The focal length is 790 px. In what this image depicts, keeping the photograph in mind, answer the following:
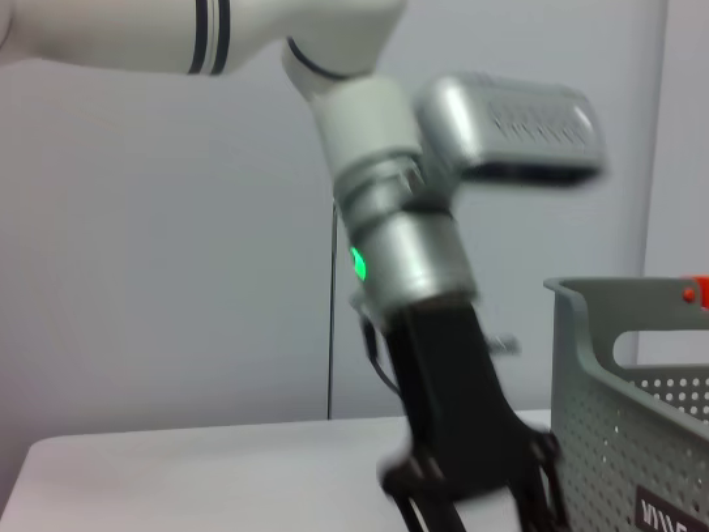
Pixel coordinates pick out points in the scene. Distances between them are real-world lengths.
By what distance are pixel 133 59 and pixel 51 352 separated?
0.42m

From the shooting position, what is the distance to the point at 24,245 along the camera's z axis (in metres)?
0.75

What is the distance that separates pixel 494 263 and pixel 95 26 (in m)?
0.55

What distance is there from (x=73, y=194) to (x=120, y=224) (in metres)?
0.05

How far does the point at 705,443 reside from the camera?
1.084 feet

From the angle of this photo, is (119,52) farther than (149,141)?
No

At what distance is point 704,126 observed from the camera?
2.544ft

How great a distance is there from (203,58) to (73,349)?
0.43 meters

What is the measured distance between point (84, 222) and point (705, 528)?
60.6 cm

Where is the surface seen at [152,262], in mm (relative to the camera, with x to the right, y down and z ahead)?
(-198, -4, 784)

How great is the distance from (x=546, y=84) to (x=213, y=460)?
50.7 cm

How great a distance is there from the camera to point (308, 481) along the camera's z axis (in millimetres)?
658

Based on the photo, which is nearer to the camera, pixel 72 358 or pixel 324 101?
pixel 324 101

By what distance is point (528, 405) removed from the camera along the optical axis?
897 millimetres

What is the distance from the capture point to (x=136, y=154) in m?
0.77

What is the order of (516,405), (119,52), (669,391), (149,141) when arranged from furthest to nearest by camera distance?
1. (516,405)
2. (149,141)
3. (669,391)
4. (119,52)

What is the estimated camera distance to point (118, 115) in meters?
0.76

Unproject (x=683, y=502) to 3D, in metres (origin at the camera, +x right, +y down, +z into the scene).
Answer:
(0.148, 0.106, 0.355)

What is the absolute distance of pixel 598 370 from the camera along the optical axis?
16.67 inches

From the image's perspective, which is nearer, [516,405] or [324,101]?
[324,101]

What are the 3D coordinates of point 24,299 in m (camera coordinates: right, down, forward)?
(-0.308, 0.031, 0.760)

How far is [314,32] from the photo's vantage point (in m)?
0.46

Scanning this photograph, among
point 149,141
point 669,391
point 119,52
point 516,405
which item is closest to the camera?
point 119,52
